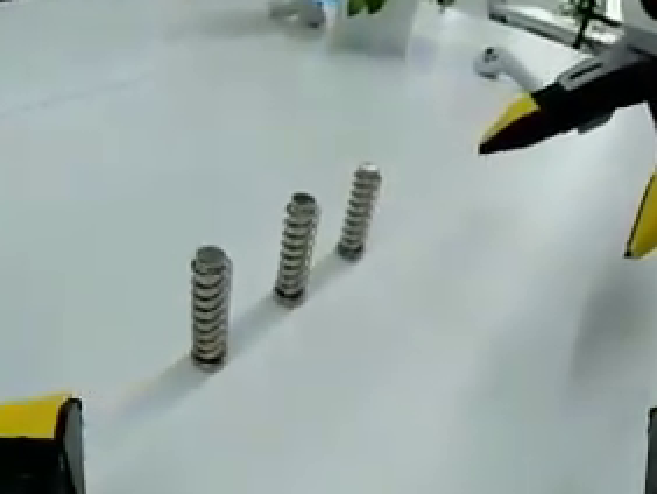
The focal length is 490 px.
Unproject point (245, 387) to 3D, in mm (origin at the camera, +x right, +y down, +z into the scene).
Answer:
(-36, 61, 204)

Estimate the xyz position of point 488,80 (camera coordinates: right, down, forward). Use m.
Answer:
(0.269, -0.280, 0.768)

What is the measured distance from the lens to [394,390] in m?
0.21

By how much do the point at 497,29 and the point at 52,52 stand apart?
1.44m

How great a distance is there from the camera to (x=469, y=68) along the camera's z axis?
0.82 metres

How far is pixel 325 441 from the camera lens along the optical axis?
188mm

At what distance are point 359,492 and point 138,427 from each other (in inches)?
3.46

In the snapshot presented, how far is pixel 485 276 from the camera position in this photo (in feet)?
0.98

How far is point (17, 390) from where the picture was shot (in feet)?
0.57

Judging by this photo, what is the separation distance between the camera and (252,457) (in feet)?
0.58

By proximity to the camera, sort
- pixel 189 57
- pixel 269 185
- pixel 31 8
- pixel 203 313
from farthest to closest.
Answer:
1. pixel 31 8
2. pixel 189 57
3. pixel 269 185
4. pixel 203 313

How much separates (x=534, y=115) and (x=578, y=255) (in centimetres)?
12.7

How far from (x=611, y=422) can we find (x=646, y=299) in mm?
137

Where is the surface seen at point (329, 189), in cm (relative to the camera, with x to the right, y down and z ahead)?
(0.1, -4.1, 35.7)

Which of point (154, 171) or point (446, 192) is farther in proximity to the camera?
point (446, 192)

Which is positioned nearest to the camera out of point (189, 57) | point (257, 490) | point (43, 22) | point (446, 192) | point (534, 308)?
point (257, 490)

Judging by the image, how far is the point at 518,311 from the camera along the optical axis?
0.27 meters

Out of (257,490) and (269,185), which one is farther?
(269,185)

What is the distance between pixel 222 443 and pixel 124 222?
6.26 inches

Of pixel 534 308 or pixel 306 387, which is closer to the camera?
pixel 306 387

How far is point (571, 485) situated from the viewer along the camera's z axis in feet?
0.58

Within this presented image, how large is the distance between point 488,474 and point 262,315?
0.13 meters

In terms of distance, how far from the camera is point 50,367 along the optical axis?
0.614 feet
